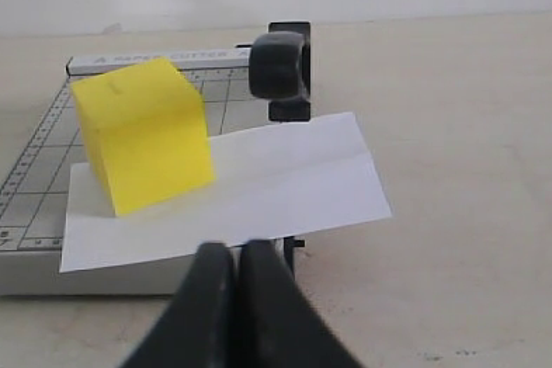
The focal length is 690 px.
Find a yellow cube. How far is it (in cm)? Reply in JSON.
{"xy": [139, 113], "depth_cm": 37.3}
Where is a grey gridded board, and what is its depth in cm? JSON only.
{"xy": [11, 254], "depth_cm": 37.7}
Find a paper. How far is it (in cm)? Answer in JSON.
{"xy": [290, 177], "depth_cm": 40.5}
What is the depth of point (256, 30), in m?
0.683
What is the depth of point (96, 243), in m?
0.374
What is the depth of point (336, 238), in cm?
41.6
